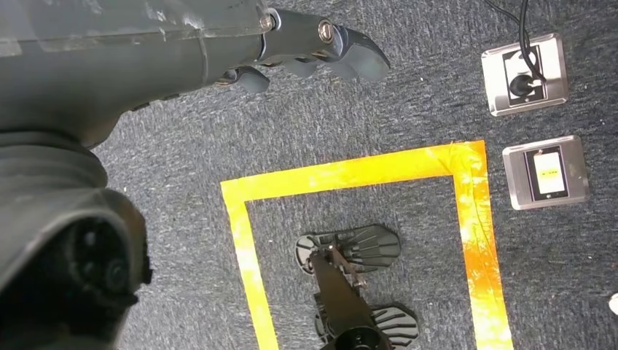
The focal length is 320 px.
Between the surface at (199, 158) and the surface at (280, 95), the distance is 240 millimeters.
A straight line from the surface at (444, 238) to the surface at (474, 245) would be 49 millimeters long.
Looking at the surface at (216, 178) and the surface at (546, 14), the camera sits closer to the surface at (546, 14).
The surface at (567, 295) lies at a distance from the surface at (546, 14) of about 447 millimeters.
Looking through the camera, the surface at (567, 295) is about 513 millimeters away.
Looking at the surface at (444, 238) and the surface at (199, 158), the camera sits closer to the surface at (444, 238).
